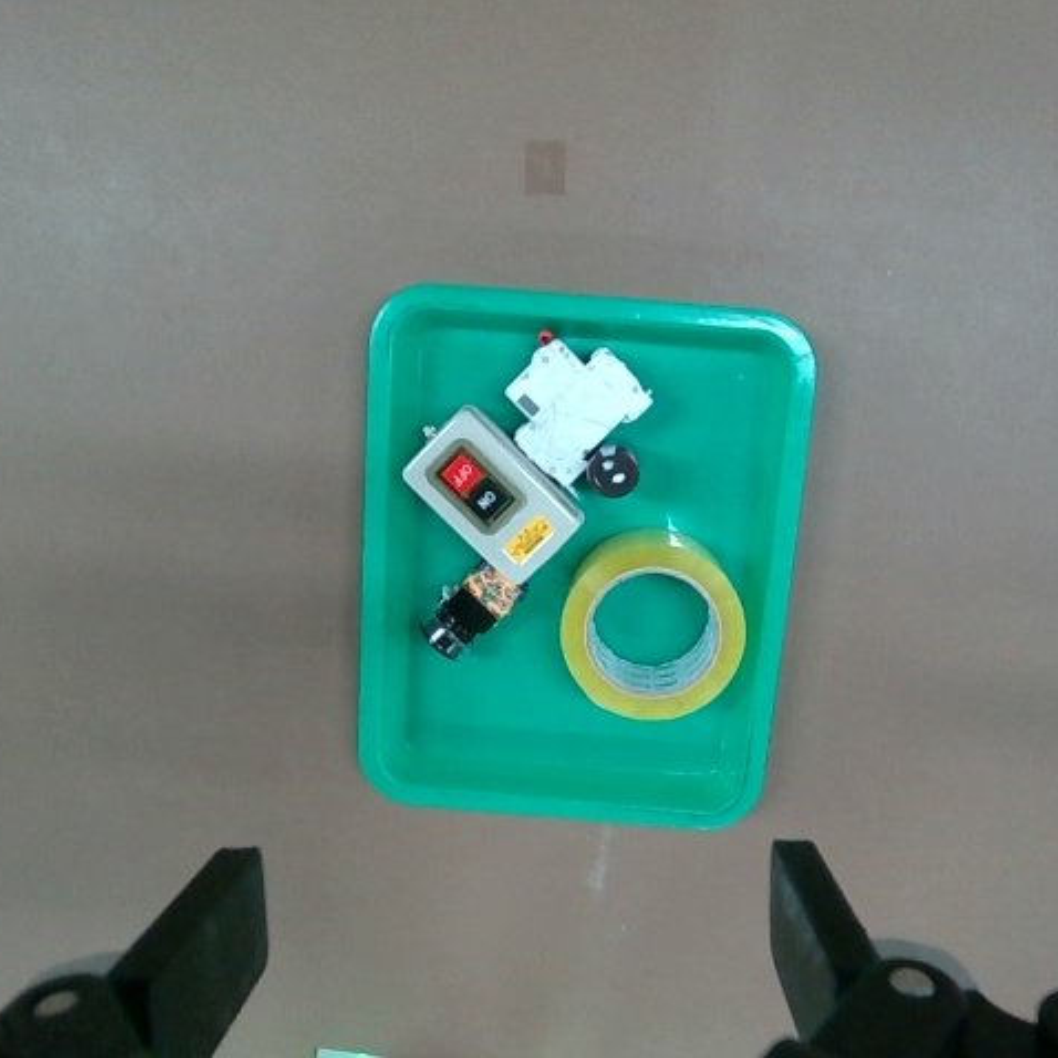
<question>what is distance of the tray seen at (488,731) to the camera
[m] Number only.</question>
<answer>0.582</answer>
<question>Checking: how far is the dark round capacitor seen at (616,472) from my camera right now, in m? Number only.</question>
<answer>0.493</answer>
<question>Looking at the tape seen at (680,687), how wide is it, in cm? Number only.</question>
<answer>10.9</answer>
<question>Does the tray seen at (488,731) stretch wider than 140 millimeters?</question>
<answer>yep</answer>
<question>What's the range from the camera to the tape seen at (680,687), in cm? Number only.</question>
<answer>52.7</answer>
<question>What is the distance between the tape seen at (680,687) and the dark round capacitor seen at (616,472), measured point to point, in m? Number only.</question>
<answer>0.140</answer>
